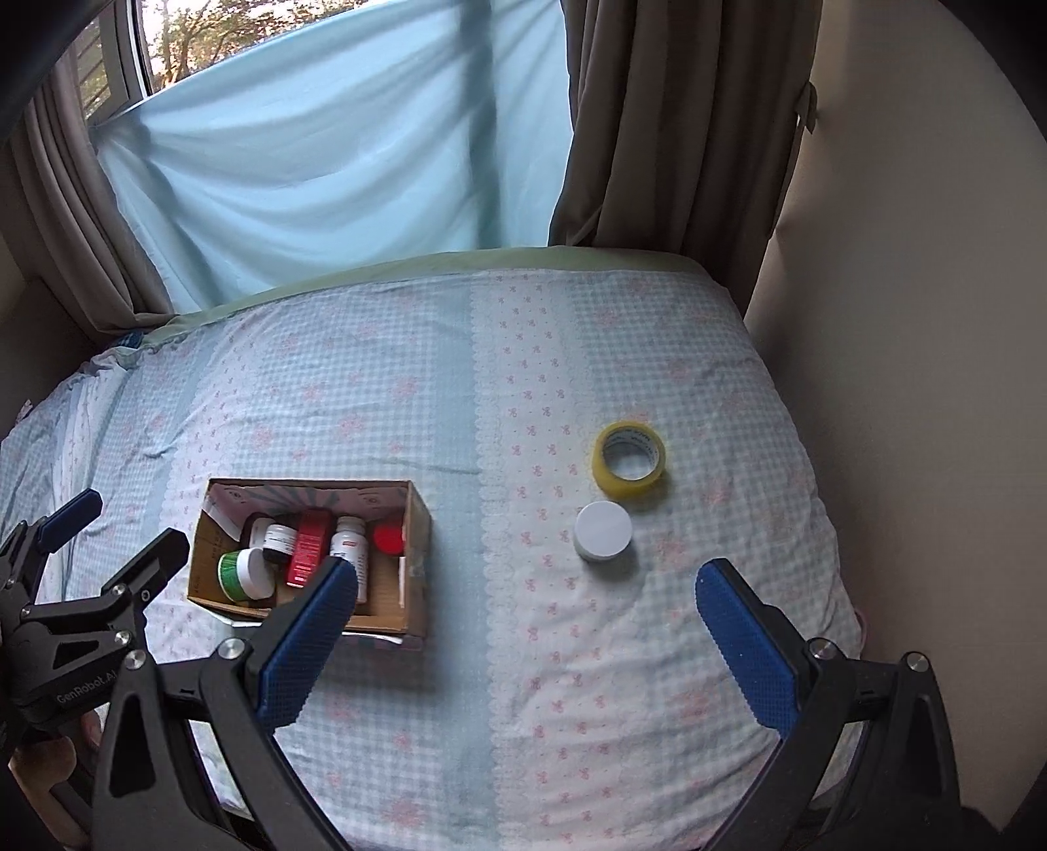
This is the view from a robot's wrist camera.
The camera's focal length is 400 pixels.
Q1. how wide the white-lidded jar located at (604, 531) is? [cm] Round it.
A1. 7 cm, roughly.

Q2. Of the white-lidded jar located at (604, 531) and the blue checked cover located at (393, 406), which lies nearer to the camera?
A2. Going with the white-lidded jar.

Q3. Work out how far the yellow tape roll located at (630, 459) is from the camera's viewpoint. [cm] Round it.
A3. 53 cm or so.

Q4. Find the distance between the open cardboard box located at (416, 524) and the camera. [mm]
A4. The open cardboard box located at (416, 524) sits about 426 mm away.

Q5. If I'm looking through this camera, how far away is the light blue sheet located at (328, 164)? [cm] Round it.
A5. Around 70 cm.

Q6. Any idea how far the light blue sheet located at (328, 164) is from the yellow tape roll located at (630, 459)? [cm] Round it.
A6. About 94 cm, straight-line.

